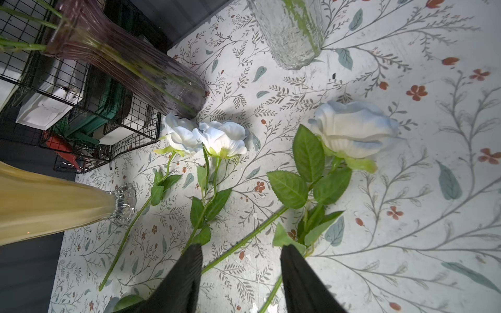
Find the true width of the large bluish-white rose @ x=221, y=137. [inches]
1.9 inches wide.
